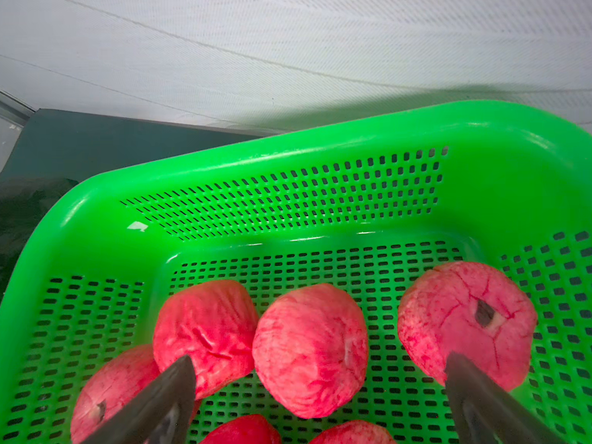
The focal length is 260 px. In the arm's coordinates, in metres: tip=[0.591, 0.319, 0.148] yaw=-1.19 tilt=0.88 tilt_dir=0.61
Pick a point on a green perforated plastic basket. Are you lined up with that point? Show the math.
Green perforated plastic basket: at (299, 159)
Where the gripper would land, going straight down: (333, 365)
Gap right in the picture ≈ -0.014 m
Gap up in the picture ≈ 0.109 m
Picture right, in the arm's axes = (cos(yaw), sin(yaw)) = (cos(-1.19), sin(-1.19)) = (0.372, -0.928)
Picture up, in the arm's axes = (-sin(yaw), cos(yaw)) = (0.928, 0.372)
Move = gap right · picture right + gap up · picture up = -0.014 · (0.372, -0.928) + 0.109 · (0.928, 0.372) = (0.096, 0.054) m
New position = tip + move = (0.591, 0.319) + (0.096, 0.054) = (0.687, 0.373) m
Length of the move = √(0.096² + 0.054²) = 0.110 m
Lined up (within 0.02 m)? 0.110 ≥ 0.02, so no
